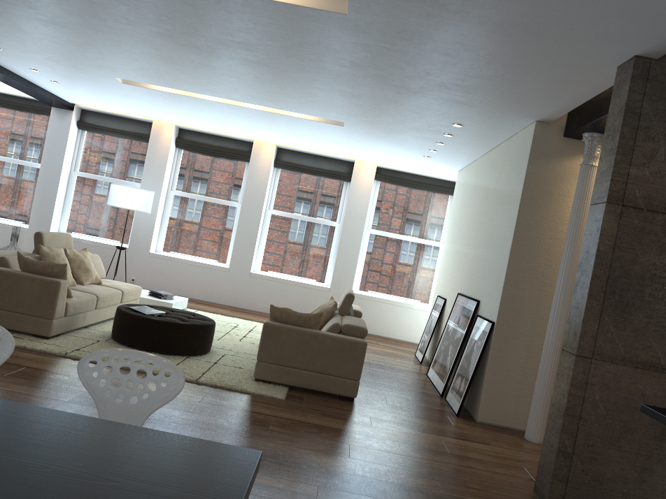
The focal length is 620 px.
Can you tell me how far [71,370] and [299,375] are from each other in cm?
198

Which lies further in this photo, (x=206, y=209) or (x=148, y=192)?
(x=206, y=209)

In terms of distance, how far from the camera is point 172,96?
849cm

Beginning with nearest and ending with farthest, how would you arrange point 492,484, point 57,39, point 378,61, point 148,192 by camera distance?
point 492,484 < point 378,61 < point 57,39 < point 148,192

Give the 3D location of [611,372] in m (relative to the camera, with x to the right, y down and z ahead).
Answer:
(1.79, 0.79, 3.99)

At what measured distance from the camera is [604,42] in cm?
388

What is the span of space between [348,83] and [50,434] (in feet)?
16.0

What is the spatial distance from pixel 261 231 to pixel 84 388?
6.91m

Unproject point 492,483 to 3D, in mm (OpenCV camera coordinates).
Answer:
(1113, 1636, 4336)

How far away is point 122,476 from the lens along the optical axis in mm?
1575

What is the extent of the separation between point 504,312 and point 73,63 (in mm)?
5855

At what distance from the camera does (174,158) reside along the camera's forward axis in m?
11.4

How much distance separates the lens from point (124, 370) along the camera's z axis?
5.41m

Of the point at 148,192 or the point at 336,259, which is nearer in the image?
the point at 148,192

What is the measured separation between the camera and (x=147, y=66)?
7.01 meters

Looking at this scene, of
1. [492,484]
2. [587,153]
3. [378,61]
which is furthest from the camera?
[587,153]

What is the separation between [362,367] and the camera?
5.84 metres

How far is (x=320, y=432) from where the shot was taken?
15.5 ft

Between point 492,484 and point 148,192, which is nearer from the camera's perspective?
point 492,484

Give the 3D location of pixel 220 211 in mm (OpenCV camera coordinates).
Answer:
(-2066, -701, 11418)

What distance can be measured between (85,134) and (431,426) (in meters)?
8.88

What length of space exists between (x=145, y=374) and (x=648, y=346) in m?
3.94

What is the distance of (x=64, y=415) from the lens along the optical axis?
6.34 feet
